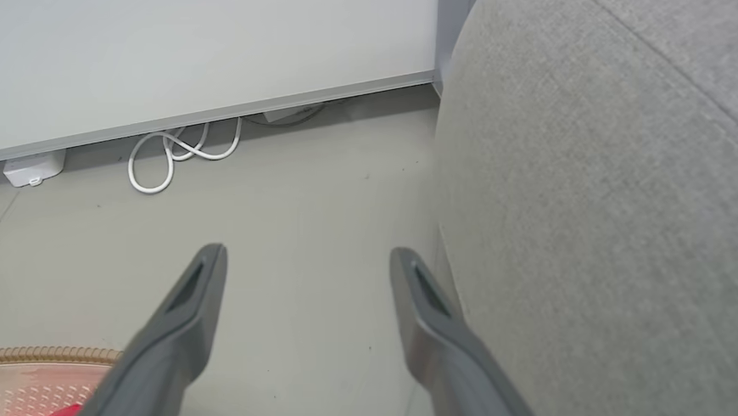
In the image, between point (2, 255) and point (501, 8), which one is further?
point (2, 255)

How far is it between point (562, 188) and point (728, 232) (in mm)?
65

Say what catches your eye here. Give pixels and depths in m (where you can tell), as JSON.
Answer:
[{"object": "looped white cable", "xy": [177, 147]}, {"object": "small white box", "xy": [33, 169], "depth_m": 0.643}, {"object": "flat white wall panel", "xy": [111, 36], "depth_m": 0.520}]

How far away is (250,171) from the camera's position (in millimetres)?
642

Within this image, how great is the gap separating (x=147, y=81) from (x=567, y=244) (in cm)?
59.7

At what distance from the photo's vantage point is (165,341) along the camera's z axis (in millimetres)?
71

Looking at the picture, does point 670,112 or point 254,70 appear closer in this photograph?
point 670,112

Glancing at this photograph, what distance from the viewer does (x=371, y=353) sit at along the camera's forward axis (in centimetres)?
43.3

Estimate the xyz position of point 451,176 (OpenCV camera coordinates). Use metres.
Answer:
(0.062, -0.024, 0.333)

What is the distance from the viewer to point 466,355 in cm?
7.4

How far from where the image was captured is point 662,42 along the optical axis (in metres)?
0.17

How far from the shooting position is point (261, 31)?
0.56 m

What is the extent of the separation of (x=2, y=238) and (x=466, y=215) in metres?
0.69

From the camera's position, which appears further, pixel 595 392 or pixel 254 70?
pixel 254 70

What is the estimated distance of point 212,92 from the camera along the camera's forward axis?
604 millimetres

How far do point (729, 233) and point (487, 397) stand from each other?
100 mm

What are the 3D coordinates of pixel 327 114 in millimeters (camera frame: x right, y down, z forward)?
(-74, -163, 728)

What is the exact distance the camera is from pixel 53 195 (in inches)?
24.77
